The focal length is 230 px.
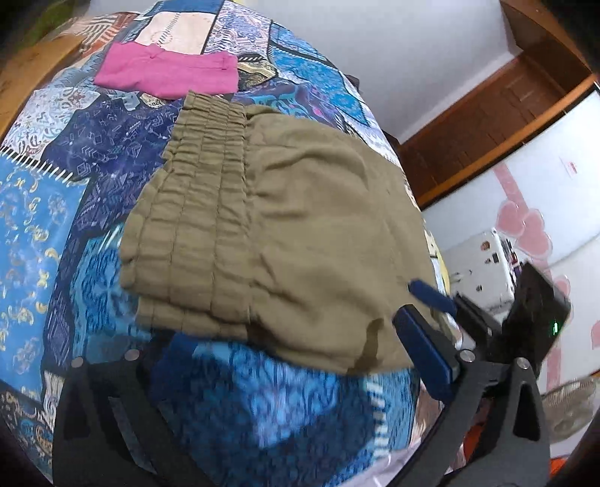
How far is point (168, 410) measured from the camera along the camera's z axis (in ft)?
0.212

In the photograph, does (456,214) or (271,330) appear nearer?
(271,330)

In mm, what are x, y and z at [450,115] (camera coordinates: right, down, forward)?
(1505, -1276, 1703)

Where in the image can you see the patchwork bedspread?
(49, 210)

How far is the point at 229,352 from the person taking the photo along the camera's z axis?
93 millimetres

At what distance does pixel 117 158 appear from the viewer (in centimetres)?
15.4

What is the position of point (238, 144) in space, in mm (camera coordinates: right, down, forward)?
(-39, -60, 130)

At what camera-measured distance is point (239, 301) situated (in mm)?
88

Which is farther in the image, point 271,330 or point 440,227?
point 440,227

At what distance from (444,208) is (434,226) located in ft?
0.466

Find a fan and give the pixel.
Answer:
(570, 405)

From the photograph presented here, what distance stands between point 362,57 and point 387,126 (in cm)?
95.5

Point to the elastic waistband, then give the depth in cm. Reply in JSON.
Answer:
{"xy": [195, 210], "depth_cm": 9.5}

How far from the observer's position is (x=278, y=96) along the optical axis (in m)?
0.253

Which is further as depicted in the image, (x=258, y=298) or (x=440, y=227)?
(x=440, y=227)

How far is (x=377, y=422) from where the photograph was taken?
103mm

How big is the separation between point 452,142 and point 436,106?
459 millimetres

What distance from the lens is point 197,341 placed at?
0.291 ft

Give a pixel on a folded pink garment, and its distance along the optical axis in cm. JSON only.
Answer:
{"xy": [169, 71], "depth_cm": 26.4}

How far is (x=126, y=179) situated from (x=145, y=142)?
1.87 inches

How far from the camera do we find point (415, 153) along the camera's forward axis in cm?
208.5
